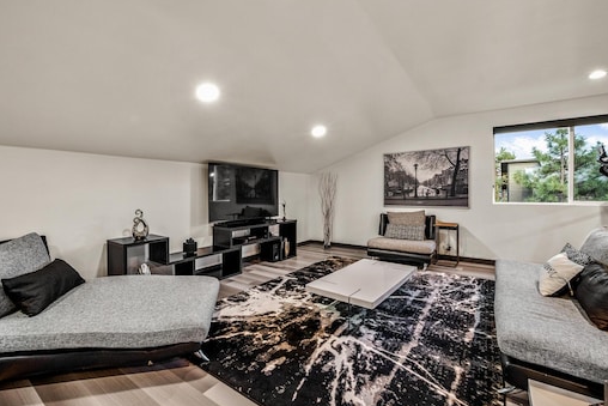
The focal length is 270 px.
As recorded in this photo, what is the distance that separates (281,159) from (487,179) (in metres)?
3.37

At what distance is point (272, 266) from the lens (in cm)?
420

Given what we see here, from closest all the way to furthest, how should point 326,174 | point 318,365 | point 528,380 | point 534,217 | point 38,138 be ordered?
point 528,380
point 318,365
point 38,138
point 534,217
point 326,174

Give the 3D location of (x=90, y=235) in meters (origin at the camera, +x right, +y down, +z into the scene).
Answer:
(-2.32, 0.34, 2.89)

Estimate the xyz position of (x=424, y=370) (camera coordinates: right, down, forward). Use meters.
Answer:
(0.80, 1.11, 1.81)

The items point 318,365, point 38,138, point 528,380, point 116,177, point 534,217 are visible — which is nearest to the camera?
point 528,380

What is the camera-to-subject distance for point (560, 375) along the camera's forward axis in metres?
1.40

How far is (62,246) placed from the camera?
271 centimetres

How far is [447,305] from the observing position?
9.15ft

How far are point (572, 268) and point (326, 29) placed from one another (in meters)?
2.75

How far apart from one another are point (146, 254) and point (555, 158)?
593 cm

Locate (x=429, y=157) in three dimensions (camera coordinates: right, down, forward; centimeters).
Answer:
(223, -82, 471)

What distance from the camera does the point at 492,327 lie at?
2367 millimetres

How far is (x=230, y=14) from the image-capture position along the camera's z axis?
1841 mm

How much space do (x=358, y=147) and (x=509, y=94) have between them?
2.42 m

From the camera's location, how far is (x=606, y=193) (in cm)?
360

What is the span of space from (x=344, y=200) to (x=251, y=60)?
3.83 metres

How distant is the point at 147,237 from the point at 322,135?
9.08 ft

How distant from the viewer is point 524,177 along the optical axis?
13.5 ft

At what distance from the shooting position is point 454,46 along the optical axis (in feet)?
8.14

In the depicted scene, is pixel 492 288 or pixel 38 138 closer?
pixel 38 138

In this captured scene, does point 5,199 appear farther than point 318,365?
Yes

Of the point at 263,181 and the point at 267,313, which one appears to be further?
the point at 263,181
